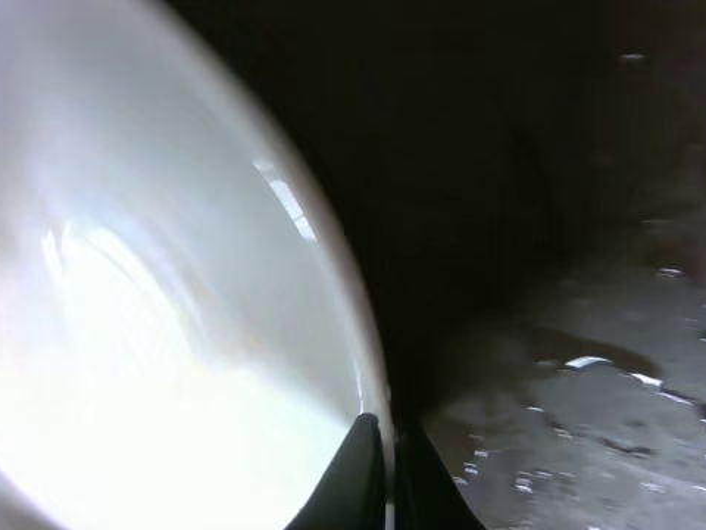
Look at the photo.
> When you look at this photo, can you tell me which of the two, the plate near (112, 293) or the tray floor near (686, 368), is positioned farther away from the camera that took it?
plate
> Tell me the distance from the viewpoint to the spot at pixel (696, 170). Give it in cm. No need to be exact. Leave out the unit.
7
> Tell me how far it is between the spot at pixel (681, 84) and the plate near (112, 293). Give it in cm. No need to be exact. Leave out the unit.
12
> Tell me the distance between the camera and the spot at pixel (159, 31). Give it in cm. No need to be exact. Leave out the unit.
9
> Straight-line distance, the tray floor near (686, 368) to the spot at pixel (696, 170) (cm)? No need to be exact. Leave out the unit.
3
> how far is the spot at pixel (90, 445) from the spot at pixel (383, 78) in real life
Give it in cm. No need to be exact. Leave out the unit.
13
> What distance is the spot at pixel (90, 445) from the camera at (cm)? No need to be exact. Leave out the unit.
14
